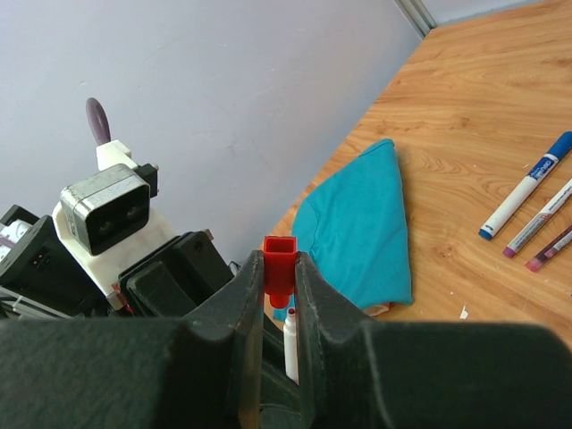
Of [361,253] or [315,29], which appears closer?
[361,253]

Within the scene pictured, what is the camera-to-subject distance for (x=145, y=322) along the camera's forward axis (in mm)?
34

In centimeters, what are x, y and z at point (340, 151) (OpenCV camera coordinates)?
(12.5, -13.4, 76.8)

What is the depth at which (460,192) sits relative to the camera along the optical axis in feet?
1.484

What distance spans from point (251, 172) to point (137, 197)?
1.992ft

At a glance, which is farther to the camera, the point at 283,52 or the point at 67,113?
the point at 283,52

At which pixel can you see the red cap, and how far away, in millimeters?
[279, 264], 135 millimeters

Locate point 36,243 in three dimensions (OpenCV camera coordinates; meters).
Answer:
(-0.165, 0.021, 0.230)

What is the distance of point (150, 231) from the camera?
0.748ft

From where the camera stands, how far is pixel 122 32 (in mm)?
639

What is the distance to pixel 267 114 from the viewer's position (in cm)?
77.2

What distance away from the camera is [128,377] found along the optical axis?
0.031 m

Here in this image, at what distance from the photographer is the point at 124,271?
8.31 inches

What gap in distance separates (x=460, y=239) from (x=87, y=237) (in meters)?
0.389

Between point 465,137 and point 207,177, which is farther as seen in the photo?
point 207,177

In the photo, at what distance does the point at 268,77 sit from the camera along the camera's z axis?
747 mm

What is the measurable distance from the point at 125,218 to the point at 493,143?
1.513 feet

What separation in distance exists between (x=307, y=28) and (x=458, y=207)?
521mm
